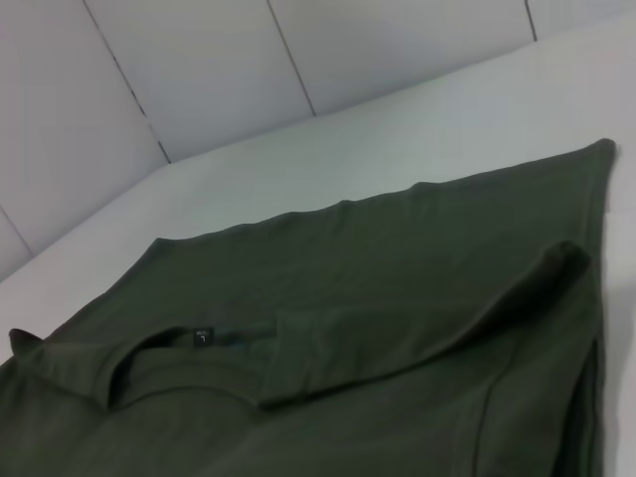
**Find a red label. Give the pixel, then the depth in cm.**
I can't tell, because I don't see any red label.

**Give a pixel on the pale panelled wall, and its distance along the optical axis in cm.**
[199, 70], 117 cm

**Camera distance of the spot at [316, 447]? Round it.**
The camera is 31 cm from the spot at [316, 447].

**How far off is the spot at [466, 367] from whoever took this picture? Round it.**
Estimated at 32 cm.

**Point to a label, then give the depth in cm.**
[202, 338], 48 cm

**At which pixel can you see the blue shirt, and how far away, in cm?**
I'd need a view that shows the blue shirt, and this one doesn't.

